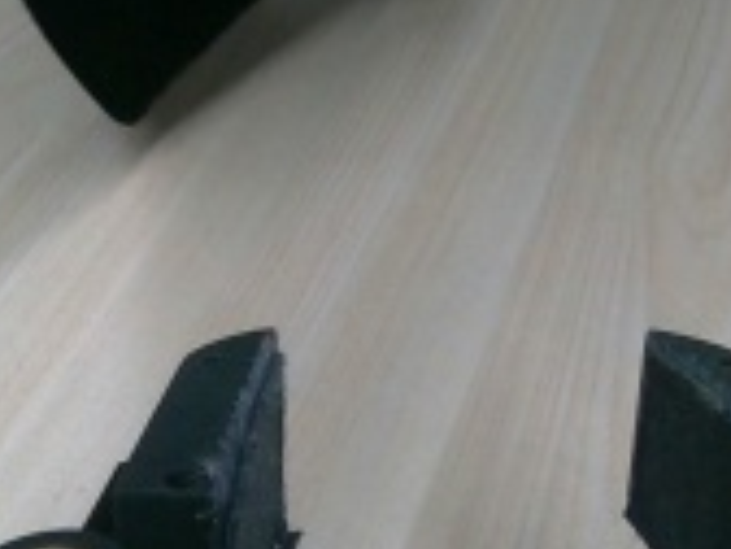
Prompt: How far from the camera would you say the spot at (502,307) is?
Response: about 20.0 centimetres

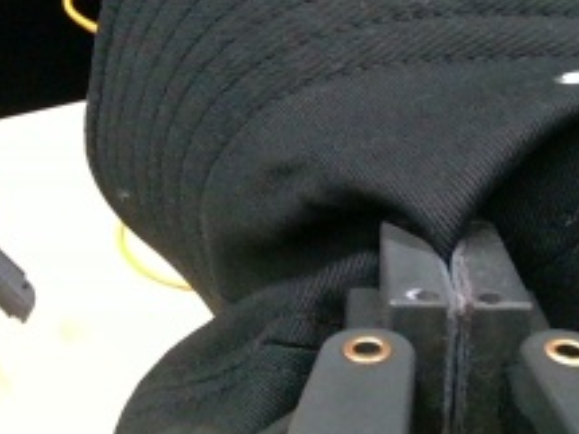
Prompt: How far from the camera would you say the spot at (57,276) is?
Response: about 43.5 centimetres

